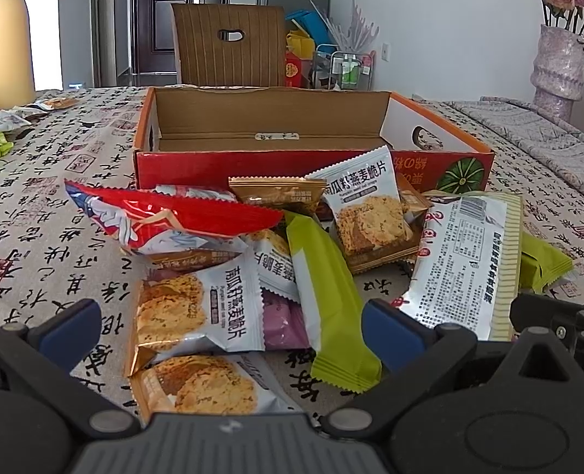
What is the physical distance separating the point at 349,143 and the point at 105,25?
376.9 cm

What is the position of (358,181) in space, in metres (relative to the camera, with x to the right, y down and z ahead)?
(0.046, -0.038, 0.279)

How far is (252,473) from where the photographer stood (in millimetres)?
50

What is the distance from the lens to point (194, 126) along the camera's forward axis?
483mm

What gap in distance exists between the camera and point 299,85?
199.7cm

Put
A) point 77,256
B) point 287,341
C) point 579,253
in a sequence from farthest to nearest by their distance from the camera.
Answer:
point 579,253 > point 77,256 > point 287,341

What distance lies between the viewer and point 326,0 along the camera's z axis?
2.783 metres

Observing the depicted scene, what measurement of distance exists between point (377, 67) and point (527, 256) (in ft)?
6.692

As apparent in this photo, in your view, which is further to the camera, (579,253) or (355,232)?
(579,253)

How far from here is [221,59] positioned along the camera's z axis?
120.1 cm

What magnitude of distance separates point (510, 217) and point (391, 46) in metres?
1.859

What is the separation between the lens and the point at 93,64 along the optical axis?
3.020 meters

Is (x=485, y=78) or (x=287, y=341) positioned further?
(x=485, y=78)

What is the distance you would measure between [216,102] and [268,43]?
35.82 inches

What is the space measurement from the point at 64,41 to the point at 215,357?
2962 mm

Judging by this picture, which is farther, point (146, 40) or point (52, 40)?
point (146, 40)

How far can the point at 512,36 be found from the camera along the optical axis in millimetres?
983

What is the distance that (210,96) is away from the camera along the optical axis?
468mm

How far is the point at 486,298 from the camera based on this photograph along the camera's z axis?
216mm

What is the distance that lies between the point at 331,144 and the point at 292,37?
2428mm

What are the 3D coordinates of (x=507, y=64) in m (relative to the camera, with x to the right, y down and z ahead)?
(0.674, -0.495, 1.037)

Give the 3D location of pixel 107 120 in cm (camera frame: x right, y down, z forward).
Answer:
(-26.9, -17.1, 54.0)

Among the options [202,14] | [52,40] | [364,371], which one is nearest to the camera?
[364,371]
